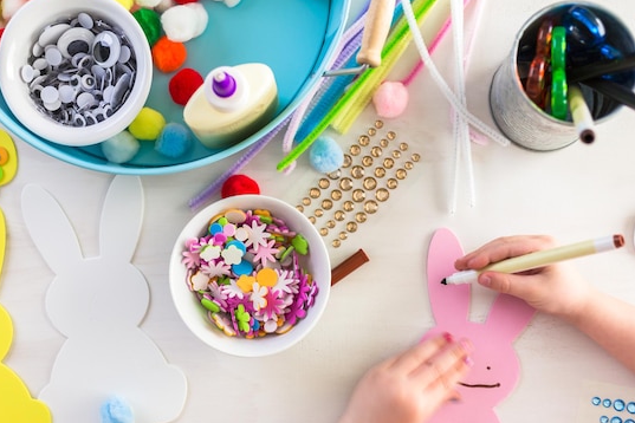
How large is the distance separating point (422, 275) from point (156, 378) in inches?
10.3

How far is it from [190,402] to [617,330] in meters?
0.39

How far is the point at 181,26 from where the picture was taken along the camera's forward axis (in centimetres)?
53

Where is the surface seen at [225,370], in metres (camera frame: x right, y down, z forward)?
(-0.08, 0.15, 0.56)

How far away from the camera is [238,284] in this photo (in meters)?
0.53

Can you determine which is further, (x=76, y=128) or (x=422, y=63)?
(x=422, y=63)

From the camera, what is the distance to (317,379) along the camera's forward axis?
0.56m

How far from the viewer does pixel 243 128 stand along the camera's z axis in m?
0.51

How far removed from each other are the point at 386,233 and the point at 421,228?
0.03 metres

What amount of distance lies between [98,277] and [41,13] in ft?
0.76

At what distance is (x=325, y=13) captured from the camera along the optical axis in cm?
56

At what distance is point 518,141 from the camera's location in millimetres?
565

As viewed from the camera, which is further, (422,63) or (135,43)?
(422,63)

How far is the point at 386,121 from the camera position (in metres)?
0.58

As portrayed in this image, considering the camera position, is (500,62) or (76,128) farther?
(500,62)

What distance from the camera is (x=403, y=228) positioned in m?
0.57

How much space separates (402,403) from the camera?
52cm

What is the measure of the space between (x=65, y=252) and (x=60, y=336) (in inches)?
3.1

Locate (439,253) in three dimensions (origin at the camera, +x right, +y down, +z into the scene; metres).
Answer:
(0.11, 0.04, 0.56)

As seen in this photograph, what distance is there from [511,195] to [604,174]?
9 cm

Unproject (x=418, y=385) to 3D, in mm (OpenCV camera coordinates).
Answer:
(87, 151, 525)
